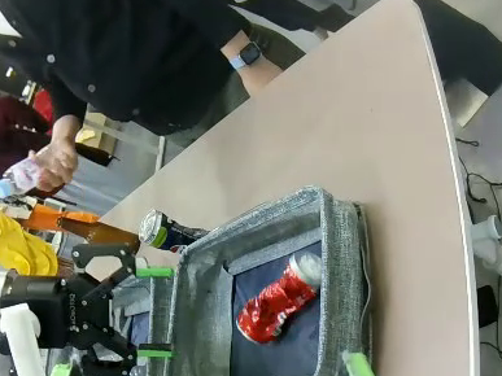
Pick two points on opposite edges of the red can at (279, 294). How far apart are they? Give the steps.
True size ≈ 4.3 cm
Edge pixels: (270, 285), (295, 310)
Apparent size = √((295 − 270)² + (310 − 285)²) = 35 px
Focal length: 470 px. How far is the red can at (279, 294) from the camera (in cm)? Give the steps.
Depth = focal length × true size ÷ apparent size = 470 × 4.3 ÷ 35 = 57.7 cm
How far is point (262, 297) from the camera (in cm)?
55.9
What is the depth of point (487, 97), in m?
1.177
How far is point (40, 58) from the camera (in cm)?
88.1
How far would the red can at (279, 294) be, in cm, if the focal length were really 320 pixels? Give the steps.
Depth = focal length × true size ÷ apparent size = 320 × 4.3 ÷ 35 = 39.3 cm
